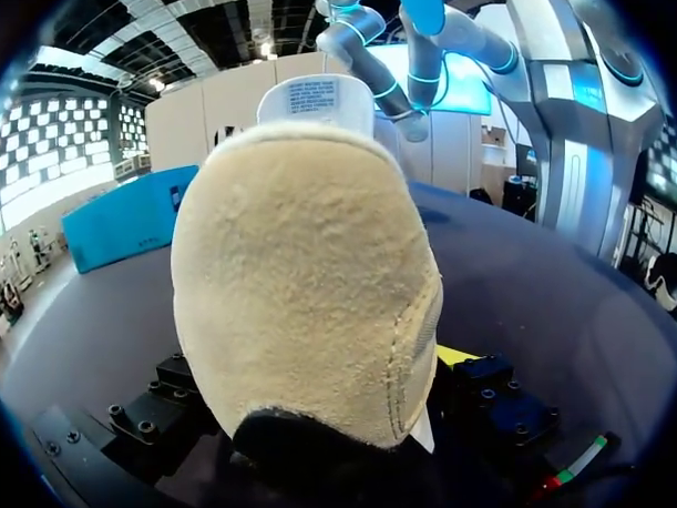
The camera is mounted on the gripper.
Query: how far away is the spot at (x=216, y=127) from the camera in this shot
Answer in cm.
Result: 184.2cm
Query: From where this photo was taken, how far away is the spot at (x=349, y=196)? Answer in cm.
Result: 4.6cm
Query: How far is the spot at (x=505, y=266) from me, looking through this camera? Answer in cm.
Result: 20.8cm
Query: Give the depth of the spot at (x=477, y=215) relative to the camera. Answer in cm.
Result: 35.9cm
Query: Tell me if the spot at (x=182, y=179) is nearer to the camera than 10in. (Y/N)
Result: N
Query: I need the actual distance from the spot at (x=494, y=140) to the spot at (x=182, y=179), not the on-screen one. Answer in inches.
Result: 130.1in
